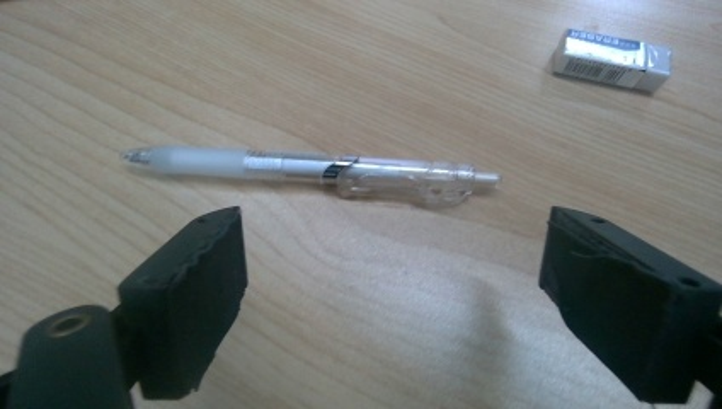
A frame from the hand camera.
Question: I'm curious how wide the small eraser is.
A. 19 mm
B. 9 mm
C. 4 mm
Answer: A. 19 mm

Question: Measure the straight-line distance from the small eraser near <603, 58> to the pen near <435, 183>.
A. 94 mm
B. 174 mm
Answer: A. 94 mm

